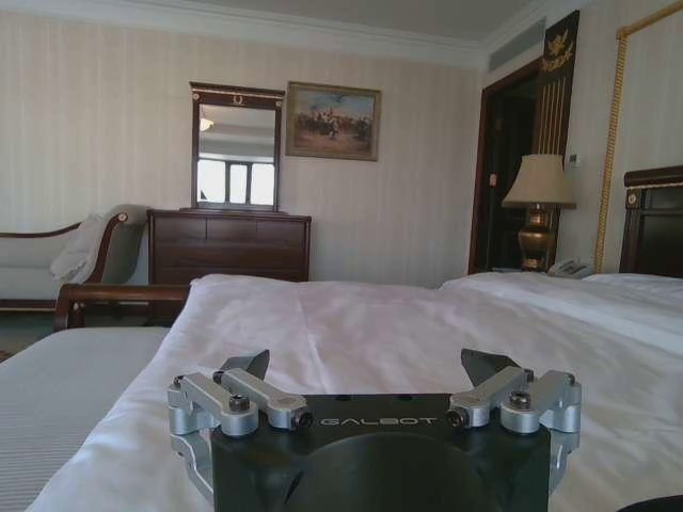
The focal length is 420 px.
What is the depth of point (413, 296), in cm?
145.1
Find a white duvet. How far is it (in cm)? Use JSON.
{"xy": [335, 336], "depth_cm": 88.8}
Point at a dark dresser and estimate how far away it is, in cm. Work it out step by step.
Location: (193, 242)
Endpoints: (149, 246), (308, 246)
Size in the image = 308 − 149 = 159 px
Real size ≈ 111.5 cm
Distance from the camera = focal length × real size ÷ size in the image = 420 × 111.5 ÷ 159 = 294.5 cm
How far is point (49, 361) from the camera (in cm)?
114.6
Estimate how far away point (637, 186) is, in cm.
210.4
